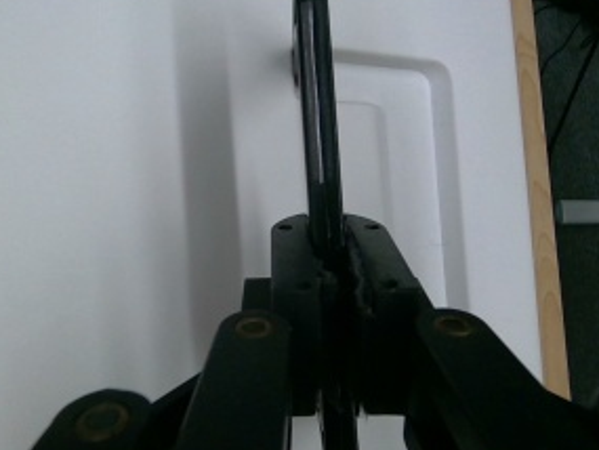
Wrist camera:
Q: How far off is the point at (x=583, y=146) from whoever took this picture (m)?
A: 1.36
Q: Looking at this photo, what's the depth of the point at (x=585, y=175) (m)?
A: 1.36
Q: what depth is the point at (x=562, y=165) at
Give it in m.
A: 1.32
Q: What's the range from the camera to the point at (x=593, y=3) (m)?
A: 1.29
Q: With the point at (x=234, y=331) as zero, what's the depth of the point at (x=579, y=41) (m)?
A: 1.30
